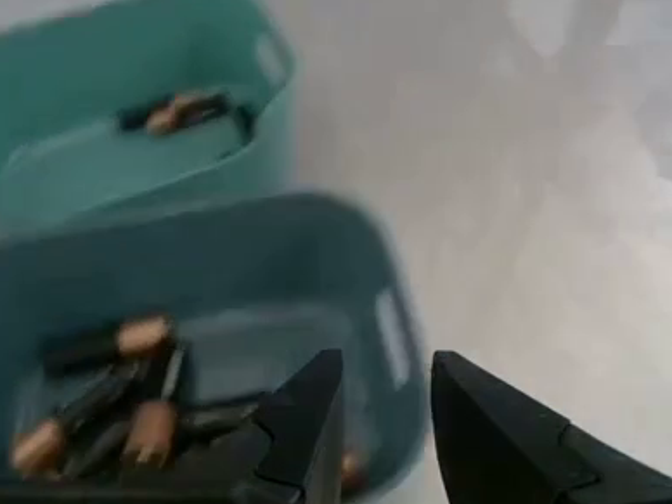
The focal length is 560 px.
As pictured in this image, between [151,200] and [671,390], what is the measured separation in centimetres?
21.6

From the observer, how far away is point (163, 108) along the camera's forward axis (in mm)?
295

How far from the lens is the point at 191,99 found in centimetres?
29.7

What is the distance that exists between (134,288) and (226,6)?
0.149m

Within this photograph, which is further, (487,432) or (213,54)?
(213,54)

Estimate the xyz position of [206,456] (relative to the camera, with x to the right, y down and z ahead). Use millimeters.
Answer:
(-15, 24, 65)

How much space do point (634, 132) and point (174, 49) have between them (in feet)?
0.791

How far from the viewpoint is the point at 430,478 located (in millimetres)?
196

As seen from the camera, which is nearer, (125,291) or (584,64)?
(125,291)

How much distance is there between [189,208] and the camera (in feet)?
0.631

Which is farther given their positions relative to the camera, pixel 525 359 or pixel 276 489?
pixel 525 359

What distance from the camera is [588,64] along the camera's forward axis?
329mm

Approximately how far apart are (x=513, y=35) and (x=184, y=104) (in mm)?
200

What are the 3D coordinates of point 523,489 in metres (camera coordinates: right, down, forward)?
(0.021, 0.027, 0.062)

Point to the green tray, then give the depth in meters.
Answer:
(19, 109), 0.277 meters

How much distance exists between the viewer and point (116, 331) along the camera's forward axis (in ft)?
0.705

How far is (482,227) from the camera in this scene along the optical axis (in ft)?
0.858

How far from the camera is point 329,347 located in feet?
0.736
